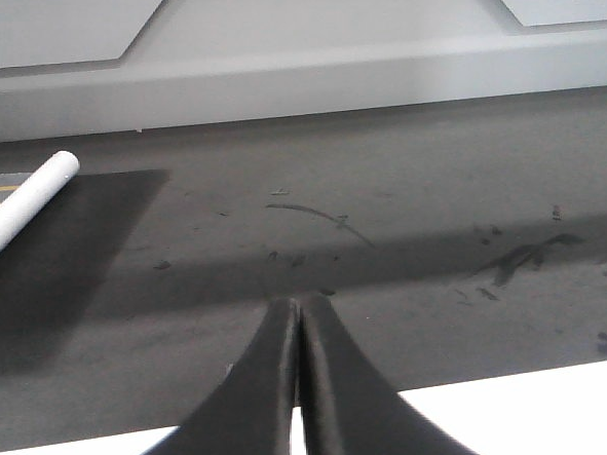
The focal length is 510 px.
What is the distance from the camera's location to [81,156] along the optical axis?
80.6 cm

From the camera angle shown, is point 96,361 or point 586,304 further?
point 586,304

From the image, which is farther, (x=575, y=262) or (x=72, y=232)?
(x=72, y=232)

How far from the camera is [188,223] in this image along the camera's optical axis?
56.1 cm

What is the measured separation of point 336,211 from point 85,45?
569 mm

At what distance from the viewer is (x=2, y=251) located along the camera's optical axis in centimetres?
52.5

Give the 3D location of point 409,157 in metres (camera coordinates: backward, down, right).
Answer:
(-0.709, -0.098, 0.148)

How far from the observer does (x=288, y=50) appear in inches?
35.82

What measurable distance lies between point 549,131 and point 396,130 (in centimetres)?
22.7

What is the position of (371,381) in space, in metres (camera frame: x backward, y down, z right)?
(-0.083, 0.025, 0.011)

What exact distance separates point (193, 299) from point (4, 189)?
15.94 inches

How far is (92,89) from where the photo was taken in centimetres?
89.1

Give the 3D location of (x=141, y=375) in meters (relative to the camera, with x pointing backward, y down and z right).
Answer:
(-0.350, 0.100, -0.110)

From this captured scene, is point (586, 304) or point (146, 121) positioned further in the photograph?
point (146, 121)

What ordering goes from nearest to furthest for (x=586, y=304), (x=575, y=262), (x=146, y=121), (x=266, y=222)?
(x=586, y=304) < (x=575, y=262) < (x=266, y=222) < (x=146, y=121)

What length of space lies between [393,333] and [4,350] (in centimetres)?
28.8

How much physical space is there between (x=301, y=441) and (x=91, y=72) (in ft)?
2.662

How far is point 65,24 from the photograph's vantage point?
0.824m

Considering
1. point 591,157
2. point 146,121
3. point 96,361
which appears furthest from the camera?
point 146,121

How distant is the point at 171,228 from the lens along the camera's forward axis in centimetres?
54.9

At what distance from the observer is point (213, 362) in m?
0.357

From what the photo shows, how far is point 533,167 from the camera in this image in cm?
64.5

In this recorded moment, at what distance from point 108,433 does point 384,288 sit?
0.228 m
